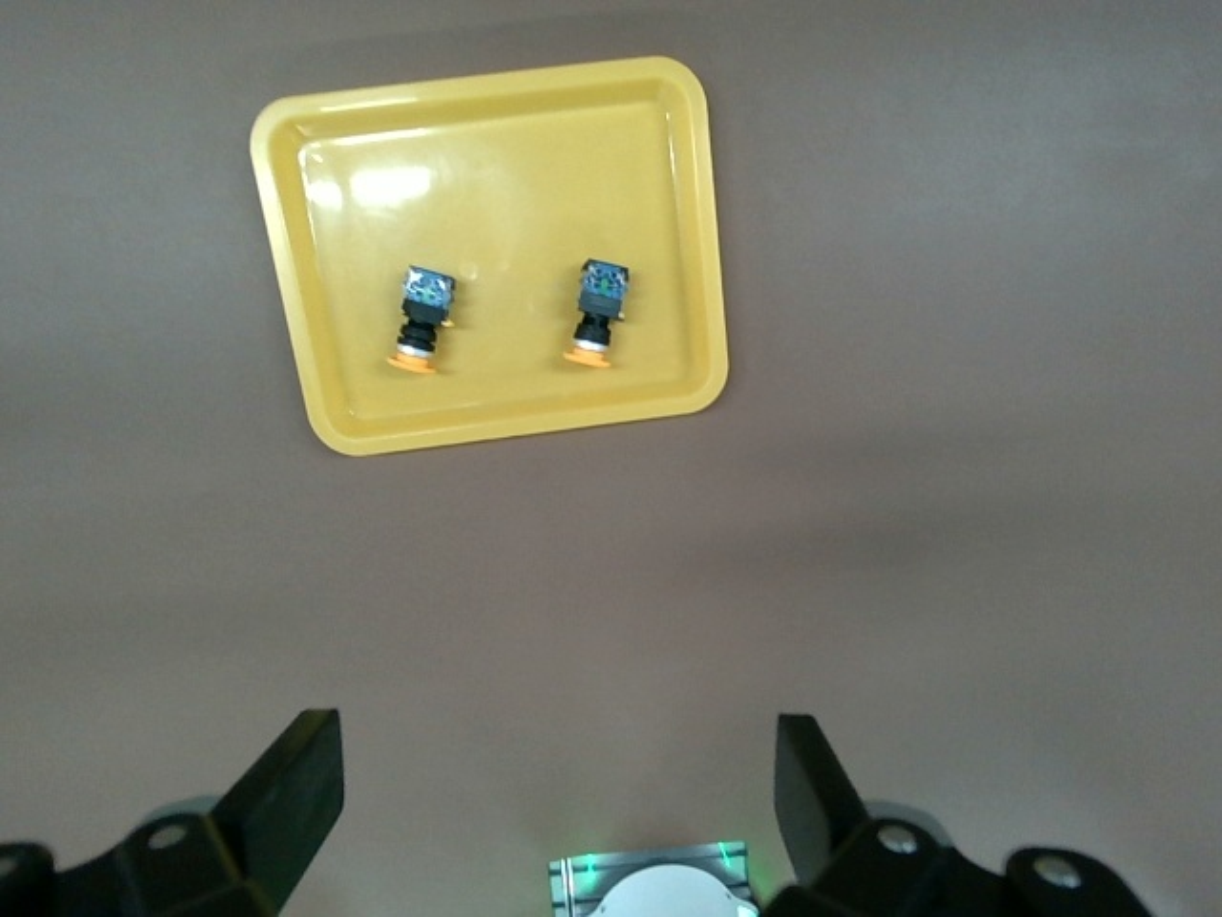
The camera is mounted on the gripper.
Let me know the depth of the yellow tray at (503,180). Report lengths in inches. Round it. Around 23 inches.
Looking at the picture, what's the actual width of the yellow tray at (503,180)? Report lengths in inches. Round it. 13 inches, roughly.
